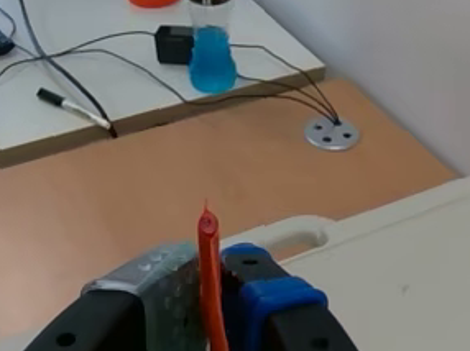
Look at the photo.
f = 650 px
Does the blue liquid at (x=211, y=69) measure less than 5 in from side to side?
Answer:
yes
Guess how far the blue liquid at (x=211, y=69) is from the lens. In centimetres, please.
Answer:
approx. 91.3 cm
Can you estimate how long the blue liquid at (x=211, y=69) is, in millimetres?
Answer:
approx. 89 mm
